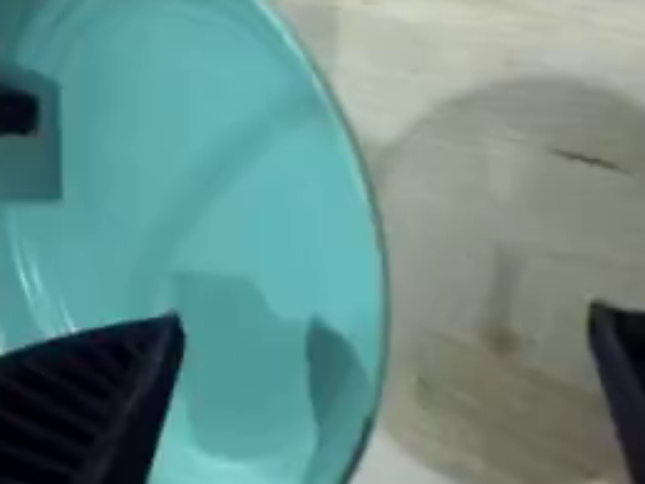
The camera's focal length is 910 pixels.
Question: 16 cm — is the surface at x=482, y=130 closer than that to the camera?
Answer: no

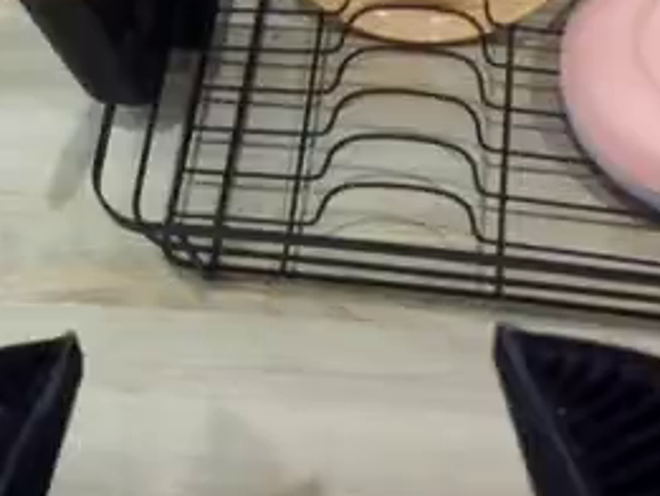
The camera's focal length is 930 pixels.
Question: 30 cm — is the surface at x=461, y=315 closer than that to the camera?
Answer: no

